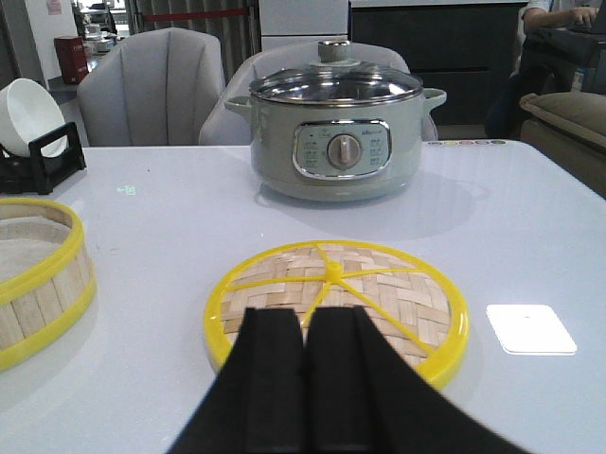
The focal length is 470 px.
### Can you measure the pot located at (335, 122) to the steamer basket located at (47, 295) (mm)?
346 mm.

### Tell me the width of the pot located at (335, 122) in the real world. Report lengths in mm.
259 mm.

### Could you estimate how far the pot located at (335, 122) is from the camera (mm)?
550 mm.

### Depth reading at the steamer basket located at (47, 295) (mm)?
384 mm.

